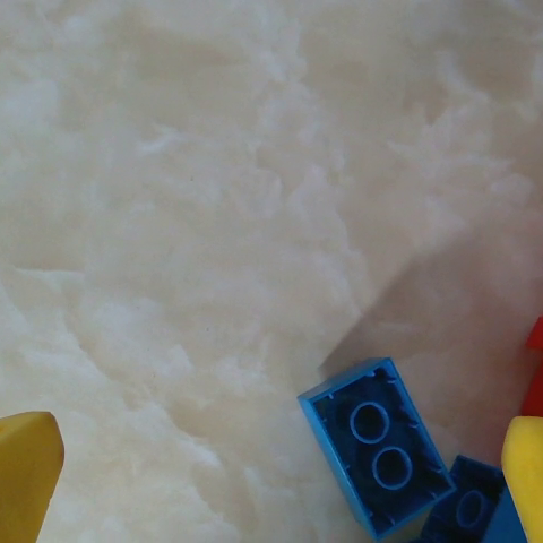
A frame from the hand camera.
camera to the upside-down blue lego located at (377, 447) distance pls
roughly 5.8 inches
Looking down from my wrist, is the upside-down blue lego located at (377, 447) off to my left? Answer yes or no.
no
